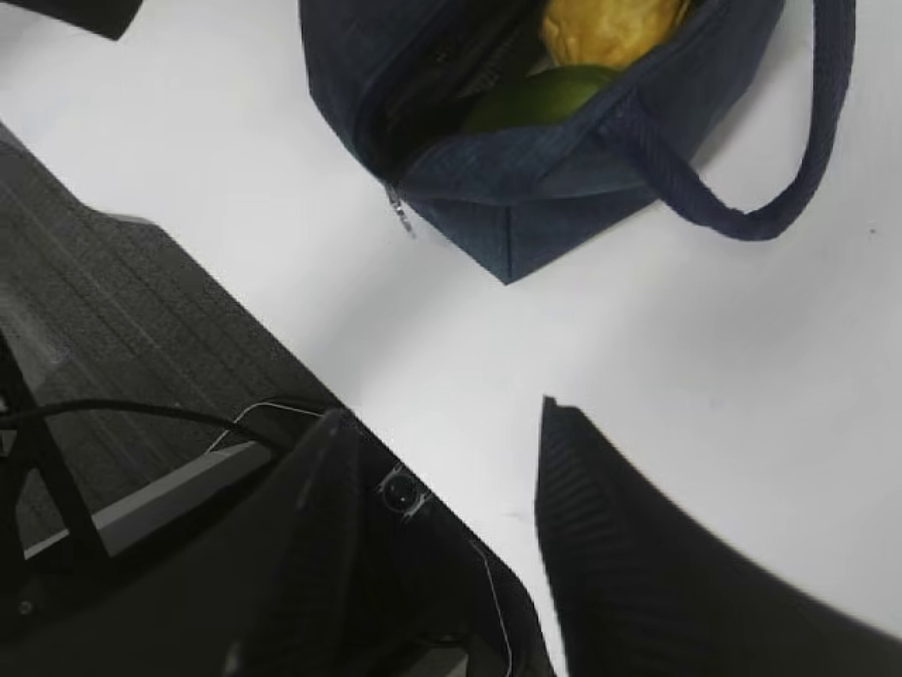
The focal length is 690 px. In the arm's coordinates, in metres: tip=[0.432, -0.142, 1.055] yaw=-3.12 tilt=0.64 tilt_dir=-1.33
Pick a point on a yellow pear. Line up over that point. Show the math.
Yellow pear: pixel (609, 34)
Where the gripper would land: (516, 449)
Gap right in the picture ~ 0.050 m
Gap up in the picture ~ 0.175 m
Picture right, in the arm's axes = (cos(yaw), sin(yaw)) = (cos(-3.12), sin(-3.12)) = (-1.000, -0.022)
Picture up, in the arm's axes = (-sin(yaw), cos(yaw)) = (0.022, -1.000)
Move = gap right * picture right + gap up * picture up = 0.050 * (-1.000, -0.022) + 0.175 * (0.022, -1.000) = (-0.046, -0.176) m
Goal = tip + move = (0.432, -0.142) + (-0.046, -0.176) = (0.386, -0.318) m
Distance to move = sqrt((-0.046)**2 + (-0.176)**2) = 0.182 m
Lined up already (within 0.02 m)? 0.182 >= 0.02, so no
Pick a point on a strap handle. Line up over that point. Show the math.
Strap handle: pixel (630, 133)
Where the gripper would land: (516, 449)
Gap right in the picture ~ 0.049 m
Gap up in the picture ~ 0.106 m
Picture right, in the arm's axes = (cos(yaw), sin(yaw)) = (cos(-3.12), sin(-3.12)) = (-1.000, -0.022)
Picture up, in the arm's axes = (-sin(yaw), cos(yaw)) = (0.022, -1.000)
Move = gap right * picture right + gap up * picture up = 0.049 * (-1.000, -0.022) + 0.106 * (0.022, -1.000) = (-0.047, -0.107) m
Goal = tip + move = (0.432, -0.142) + (-0.047, -0.107) = (0.385, -0.249) m
Distance to move = sqrt((-0.047)**2 + (-0.107)**2) = 0.117 m
Lined up already (within 0.02 m)? 0.117 >= 0.02, so no
